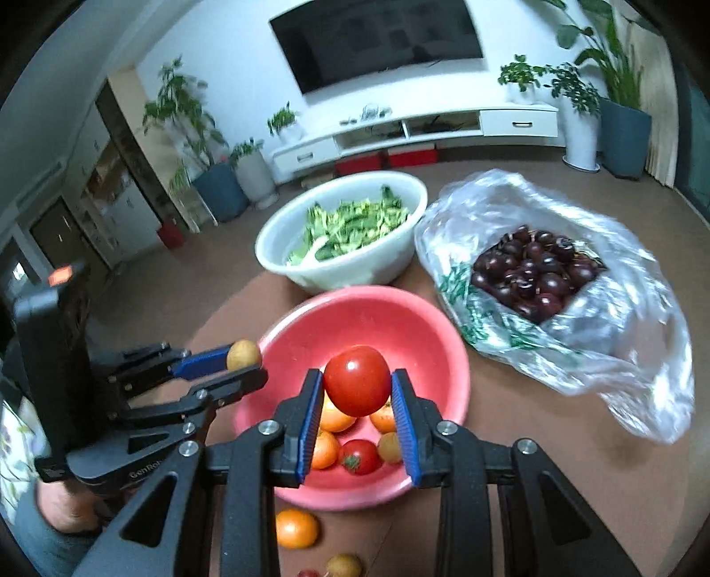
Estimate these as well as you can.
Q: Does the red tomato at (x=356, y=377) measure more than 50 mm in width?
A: No.
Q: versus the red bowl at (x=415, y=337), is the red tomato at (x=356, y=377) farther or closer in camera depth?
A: closer
